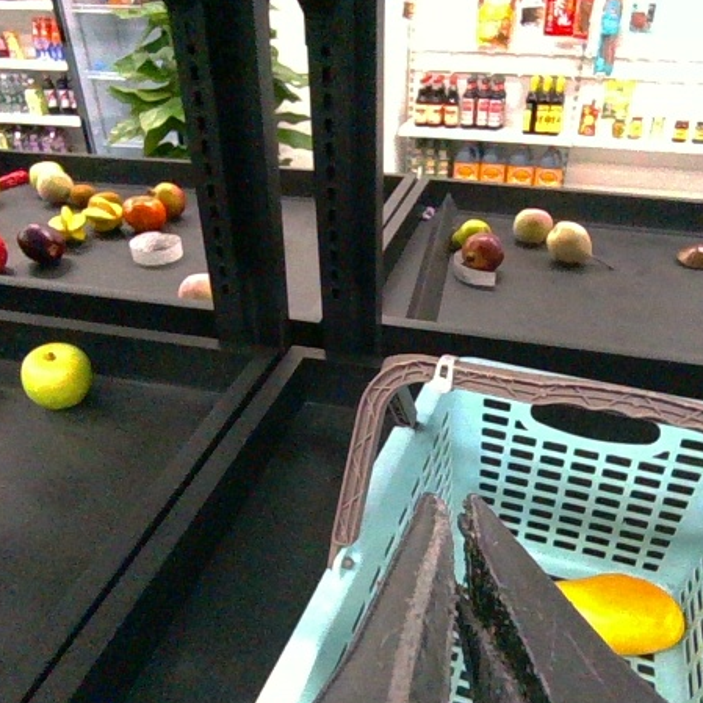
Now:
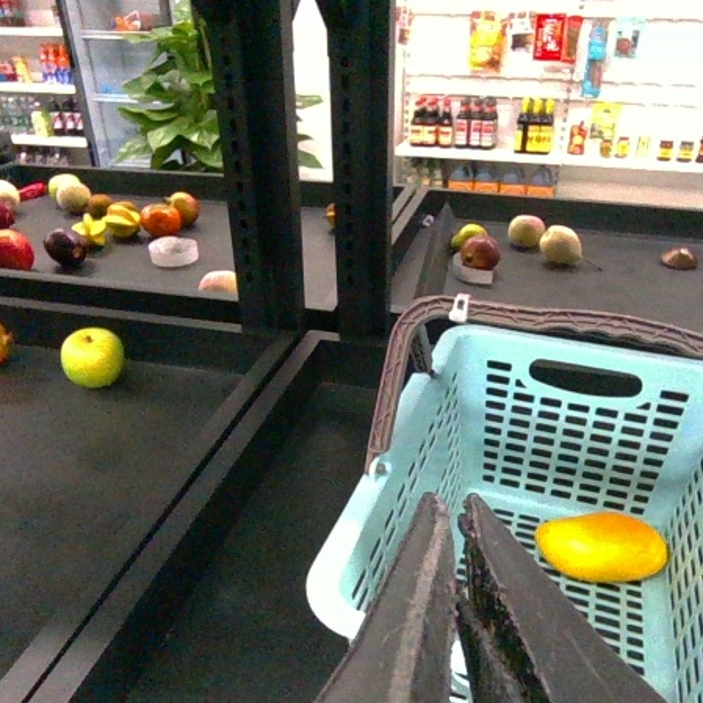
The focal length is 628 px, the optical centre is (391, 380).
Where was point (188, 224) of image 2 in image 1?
[174, 218]
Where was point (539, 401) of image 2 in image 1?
[541, 445]
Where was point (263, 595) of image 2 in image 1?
[226, 669]
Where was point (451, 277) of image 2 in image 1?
[451, 278]
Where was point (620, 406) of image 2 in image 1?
[634, 454]
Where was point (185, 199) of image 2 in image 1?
[171, 190]
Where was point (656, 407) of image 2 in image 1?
[676, 457]
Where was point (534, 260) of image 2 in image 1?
[541, 258]
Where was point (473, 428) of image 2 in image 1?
[467, 471]
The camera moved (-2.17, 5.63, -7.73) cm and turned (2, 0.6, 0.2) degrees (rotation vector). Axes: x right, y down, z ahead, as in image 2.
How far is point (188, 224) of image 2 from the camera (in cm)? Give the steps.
In image 1: (174, 218)
Lens distortion: small
Without the rotation = (174, 218) rotated by (-2, -0.6, -0.2) degrees = (168, 241)
Shift in x = 168 - 188 = -20 px
Pixels from centre = 168 - 391 = -223 px
Depth = (focal length * move right - pixels from centre * move ahead) / shift = (628 * (-2.17) - (-223) * (-7.73)) / (-20) = (-1362.76 - 1723.79) / (-20) = -3086.55 / (-20) = 154.3 cm
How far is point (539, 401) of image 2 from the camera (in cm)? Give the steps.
In image 1: (541, 445)
Lens distortion: small
Without the rotation = (541, 445) rotated by (-2, -0.6, -0.2) degrees = (535, 467)
Shift in y = 467 - 401 = 66 px
Pixels from centre = 467 - 380 = 87 px
Depth = (focal length * move down - pixels from centre * move ahead) / shift = (628 * 5.63 - 87 * (-7.73)) / 66 = (3535.64 - (-672.51)) / 66 = 4208.15 / 66 = 63.8 cm
